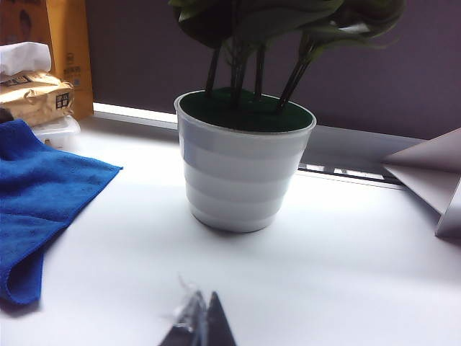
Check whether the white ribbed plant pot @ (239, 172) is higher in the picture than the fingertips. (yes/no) Yes.
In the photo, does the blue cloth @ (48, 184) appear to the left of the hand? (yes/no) Yes.
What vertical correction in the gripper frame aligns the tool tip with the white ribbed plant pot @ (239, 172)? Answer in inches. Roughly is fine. down 3
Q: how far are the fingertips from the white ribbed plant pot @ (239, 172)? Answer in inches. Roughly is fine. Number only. 10
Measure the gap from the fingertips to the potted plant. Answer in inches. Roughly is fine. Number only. 9
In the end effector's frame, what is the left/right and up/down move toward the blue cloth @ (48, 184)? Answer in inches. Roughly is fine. left 9; down 5
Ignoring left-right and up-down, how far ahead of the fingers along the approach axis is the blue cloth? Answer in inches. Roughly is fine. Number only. 12
